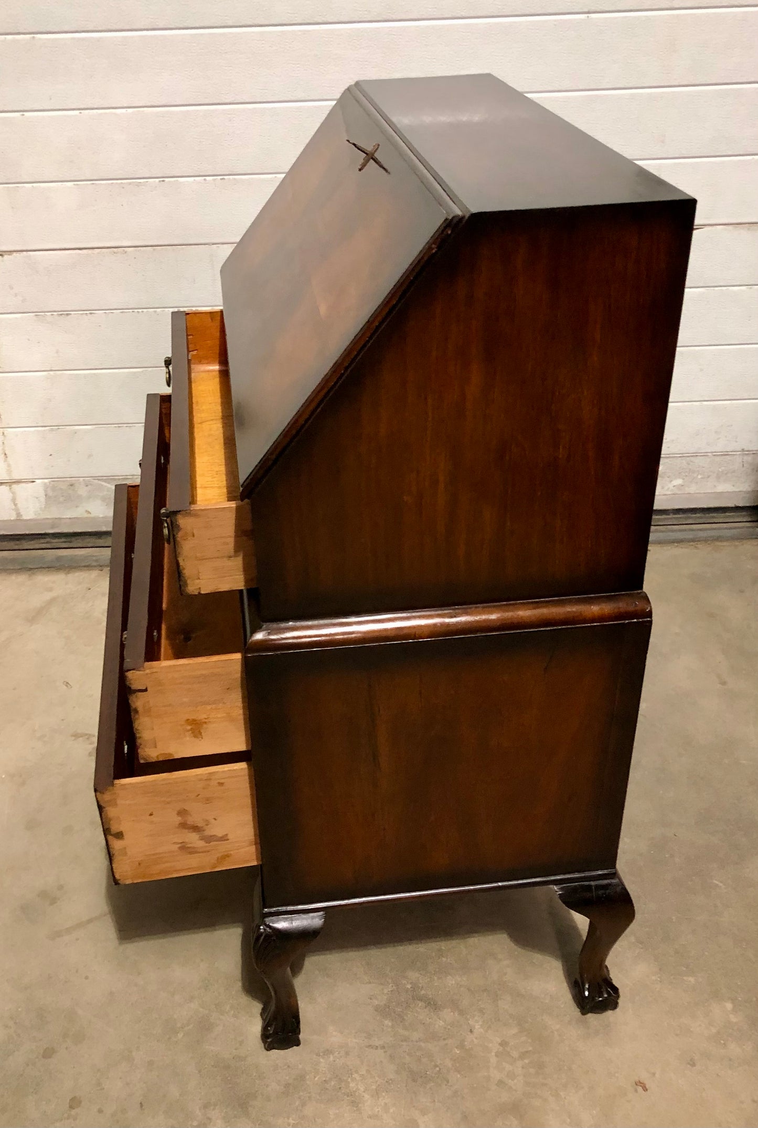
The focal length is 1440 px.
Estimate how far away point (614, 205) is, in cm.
126.6
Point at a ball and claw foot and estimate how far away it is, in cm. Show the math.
Location: (599, 937)
Opposite edges: (595, 1013), (601, 880)
Apparent size = √((601 - 595)² + (1013 - 880)²) = 133 px
Actual size ≈ 15.5 cm
Distance = focal length · actual size / apparent size = 1440 · 15.5 / 133 = 167.8 cm
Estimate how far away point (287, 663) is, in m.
1.43
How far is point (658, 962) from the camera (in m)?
1.83
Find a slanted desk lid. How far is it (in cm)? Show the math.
Location: (323, 271)
Opposite edges: (242, 487), (387, 125)
Apparent size = √((387 - 242)² + (487 - 125)²) = 390 px
Actual size ≈ 39.5 cm
Distance = focal length · actual size / apparent size = 1440 · 39.5 / 390 = 145.8 cm
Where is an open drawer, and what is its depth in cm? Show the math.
Location: (166, 791)
Opposite edges: (118, 486), (190, 872)
Apparent size = √((190 - 118)² + (872 - 486)²) = 393 px
Actual size ≈ 42.7 cm
Distance = focal length · actual size / apparent size = 1440 · 42.7 / 393 = 156.5 cm
